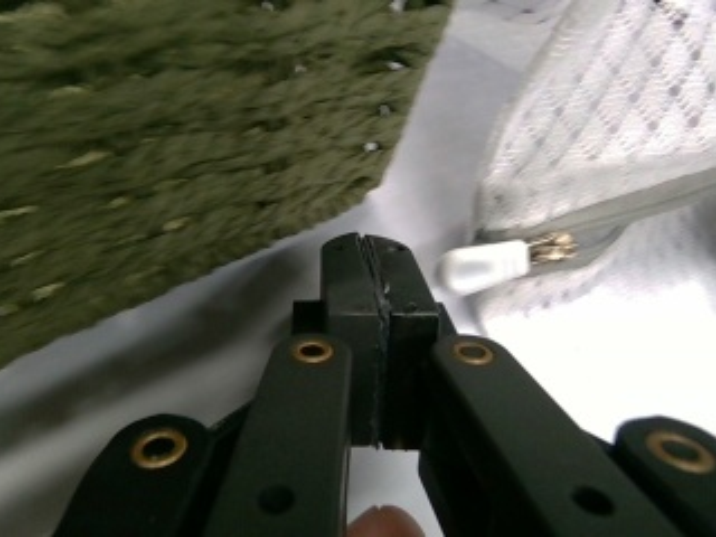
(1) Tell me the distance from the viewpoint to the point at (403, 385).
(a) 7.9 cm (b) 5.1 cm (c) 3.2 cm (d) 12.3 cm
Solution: a
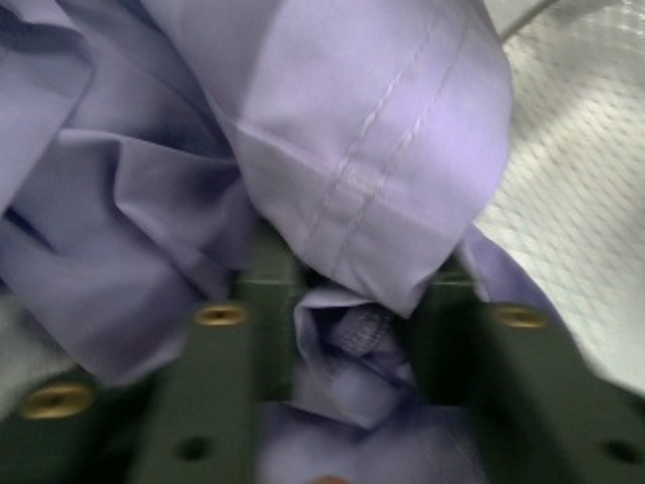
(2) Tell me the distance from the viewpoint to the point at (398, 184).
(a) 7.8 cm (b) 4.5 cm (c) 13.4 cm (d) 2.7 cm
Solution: a
